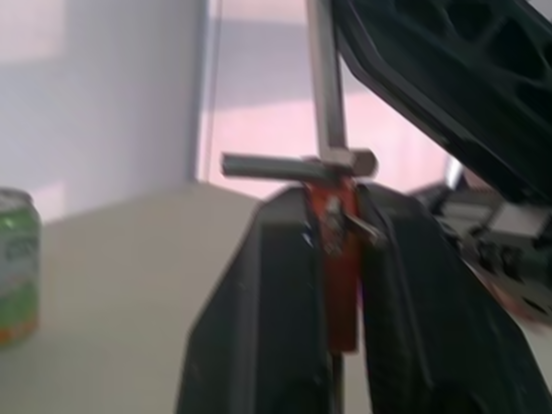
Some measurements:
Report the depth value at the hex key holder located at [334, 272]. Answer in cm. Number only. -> 8.7
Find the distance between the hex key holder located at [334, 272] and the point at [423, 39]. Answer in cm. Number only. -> 4.0
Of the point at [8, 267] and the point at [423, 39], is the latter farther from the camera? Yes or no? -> No.
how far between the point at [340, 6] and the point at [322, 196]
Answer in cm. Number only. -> 3.3
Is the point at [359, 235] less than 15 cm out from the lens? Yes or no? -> Yes.
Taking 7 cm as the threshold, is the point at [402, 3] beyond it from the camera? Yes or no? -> Yes.
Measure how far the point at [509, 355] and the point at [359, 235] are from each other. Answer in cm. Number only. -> 2.8
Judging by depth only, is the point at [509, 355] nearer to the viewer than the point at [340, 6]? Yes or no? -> Yes.
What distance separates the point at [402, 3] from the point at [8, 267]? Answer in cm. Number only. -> 42.7
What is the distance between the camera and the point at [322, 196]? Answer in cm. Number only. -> 9.4
